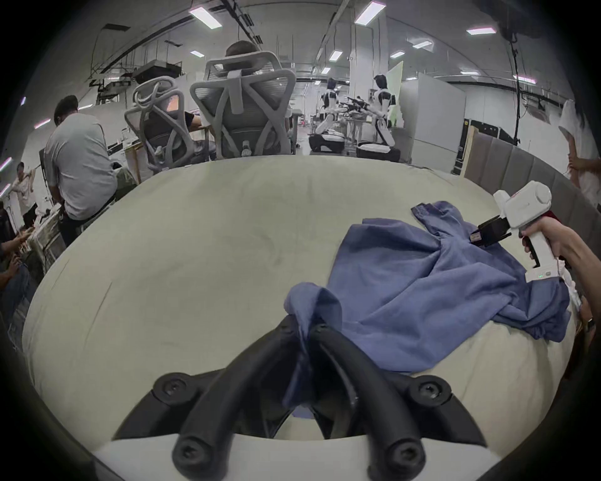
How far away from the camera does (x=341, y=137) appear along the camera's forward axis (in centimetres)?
310.3

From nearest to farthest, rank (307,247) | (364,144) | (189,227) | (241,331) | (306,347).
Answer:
1. (306,347)
2. (241,331)
3. (307,247)
4. (189,227)
5. (364,144)

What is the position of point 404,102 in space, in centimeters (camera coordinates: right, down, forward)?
(188.3, -252.7, 222.4)

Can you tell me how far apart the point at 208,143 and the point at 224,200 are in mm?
1226

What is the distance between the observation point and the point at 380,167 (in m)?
0.70

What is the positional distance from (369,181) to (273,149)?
0.68 meters

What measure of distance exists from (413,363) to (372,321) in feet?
0.19

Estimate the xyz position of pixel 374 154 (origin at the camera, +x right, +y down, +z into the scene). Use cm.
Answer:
(111.7, -131.2, 236.3)

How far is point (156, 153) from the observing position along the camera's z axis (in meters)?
0.92

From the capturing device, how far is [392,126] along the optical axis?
7.422 ft

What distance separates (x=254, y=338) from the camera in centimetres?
15.5

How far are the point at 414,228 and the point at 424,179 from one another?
538 mm

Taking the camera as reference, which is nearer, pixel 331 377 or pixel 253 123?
pixel 331 377

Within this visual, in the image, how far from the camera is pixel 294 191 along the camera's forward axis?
0.44 meters

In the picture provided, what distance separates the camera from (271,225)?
0.31 m

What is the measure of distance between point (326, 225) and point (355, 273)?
12.3cm

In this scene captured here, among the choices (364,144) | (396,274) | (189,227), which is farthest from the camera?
(364,144)

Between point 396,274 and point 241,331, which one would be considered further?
point 396,274

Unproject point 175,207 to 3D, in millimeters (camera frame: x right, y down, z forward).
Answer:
(-330, -88, 388)

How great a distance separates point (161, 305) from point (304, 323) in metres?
0.20

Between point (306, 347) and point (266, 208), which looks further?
point (266, 208)

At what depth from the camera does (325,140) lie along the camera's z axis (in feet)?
9.85

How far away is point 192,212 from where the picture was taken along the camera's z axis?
0.36 m
